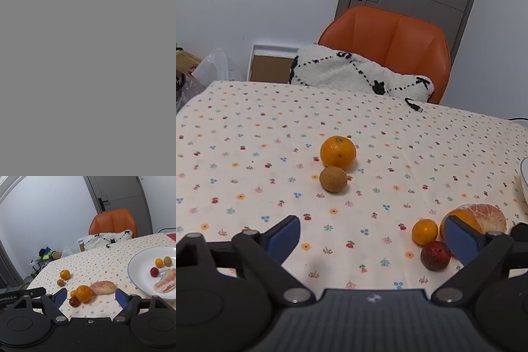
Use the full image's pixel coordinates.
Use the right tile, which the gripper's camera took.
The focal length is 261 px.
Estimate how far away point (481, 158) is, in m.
0.376
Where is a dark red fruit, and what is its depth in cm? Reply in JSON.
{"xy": [436, 256], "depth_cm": 18.9}
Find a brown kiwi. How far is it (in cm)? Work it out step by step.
Pixel: (333, 179)
Edges: (319, 177), (347, 182)
Size in the image = √((347 - 319)² + (182 - 177)²) = 28 px
Real size ≈ 2.7 cm
Depth = focal length × real size / size in the image = 261 × 2.7 / 28 = 25.2 cm
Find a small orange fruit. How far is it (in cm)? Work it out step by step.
Pixel: (424, 232)
Edges: (411, 238), (438, 225)
Size in the image = √((438 - 411)² + (238 - 225)²) = 30 px
Real size ≈ 2.5 cm
Depth = focal length × real size / size in the image = 261 × 2.5 / 30 = 21.8 cm
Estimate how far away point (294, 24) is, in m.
1.335
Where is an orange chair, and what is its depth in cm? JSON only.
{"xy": [394, 40], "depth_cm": 84.7}
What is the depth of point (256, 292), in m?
0.056
